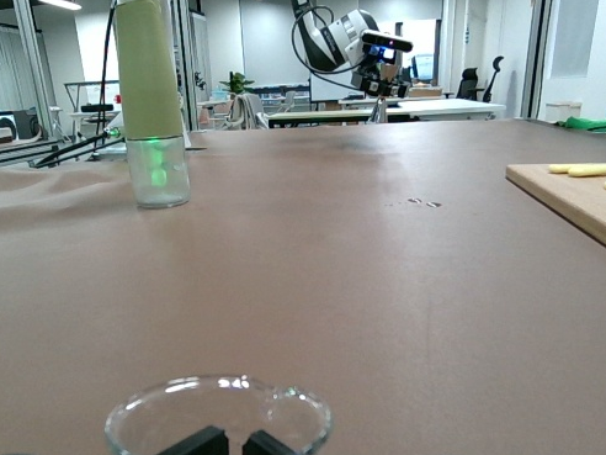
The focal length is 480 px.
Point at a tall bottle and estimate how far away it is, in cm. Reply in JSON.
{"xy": [142, 21], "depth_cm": 53.2}
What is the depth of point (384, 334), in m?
0.261
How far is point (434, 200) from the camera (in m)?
0.555
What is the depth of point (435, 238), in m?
0.418
